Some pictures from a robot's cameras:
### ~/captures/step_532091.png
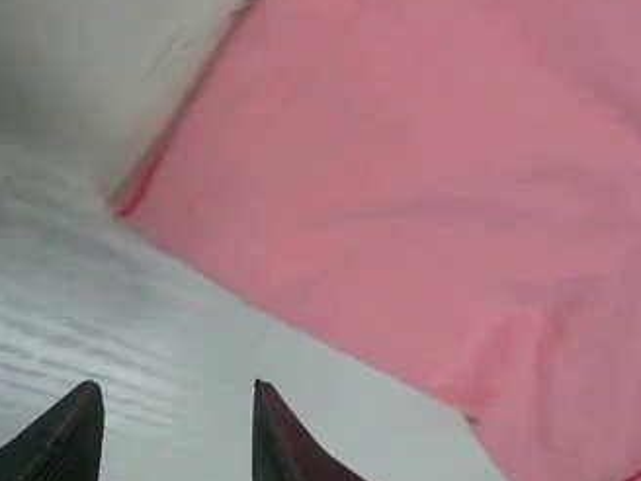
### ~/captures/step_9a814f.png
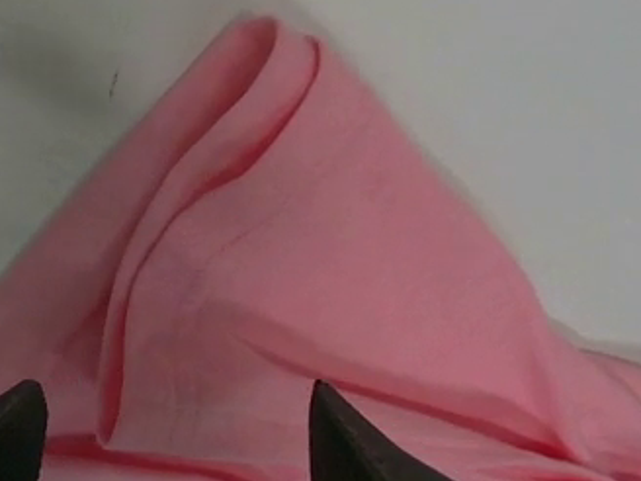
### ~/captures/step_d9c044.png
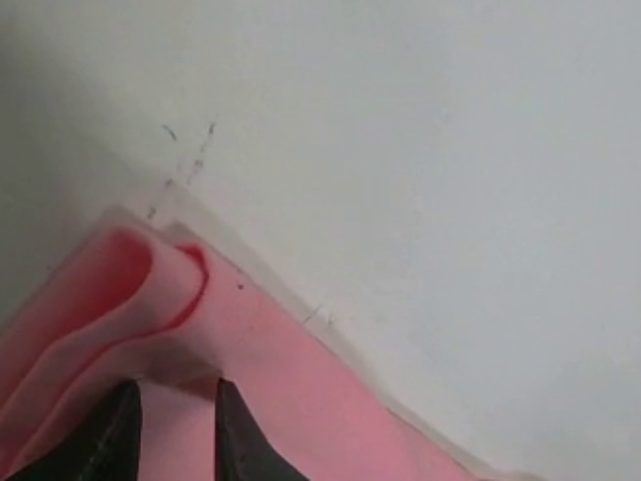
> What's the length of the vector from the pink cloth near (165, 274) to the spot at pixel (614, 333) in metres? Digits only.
0.198
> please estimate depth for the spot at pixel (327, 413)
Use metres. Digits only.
0.185
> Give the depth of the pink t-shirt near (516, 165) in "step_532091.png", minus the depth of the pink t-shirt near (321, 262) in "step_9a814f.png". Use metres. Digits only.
0.044
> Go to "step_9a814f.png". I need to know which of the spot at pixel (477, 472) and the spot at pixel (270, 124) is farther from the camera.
spot at pixel (477, 472)
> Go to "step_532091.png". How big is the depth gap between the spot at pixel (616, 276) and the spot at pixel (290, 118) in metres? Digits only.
0.135
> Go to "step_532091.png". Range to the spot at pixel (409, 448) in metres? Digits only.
0.292
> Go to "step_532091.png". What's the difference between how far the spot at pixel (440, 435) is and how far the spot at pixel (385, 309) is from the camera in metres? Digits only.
0.055
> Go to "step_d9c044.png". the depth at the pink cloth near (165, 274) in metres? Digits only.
0.132
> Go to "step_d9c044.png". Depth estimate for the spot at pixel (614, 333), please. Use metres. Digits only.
0.281
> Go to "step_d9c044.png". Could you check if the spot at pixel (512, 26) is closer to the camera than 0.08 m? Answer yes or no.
No
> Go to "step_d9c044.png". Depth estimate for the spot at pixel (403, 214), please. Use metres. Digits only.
0.174
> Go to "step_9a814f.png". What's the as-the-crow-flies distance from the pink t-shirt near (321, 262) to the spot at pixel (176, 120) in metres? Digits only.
0.059
